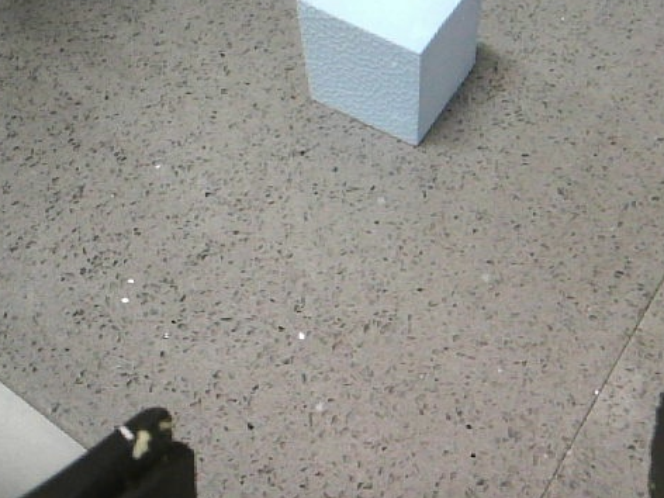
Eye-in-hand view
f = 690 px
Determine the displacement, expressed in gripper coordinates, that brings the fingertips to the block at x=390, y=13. 0.007 m left, 0.068 m up and 0.199 m forward
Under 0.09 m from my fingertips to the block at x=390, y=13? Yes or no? No
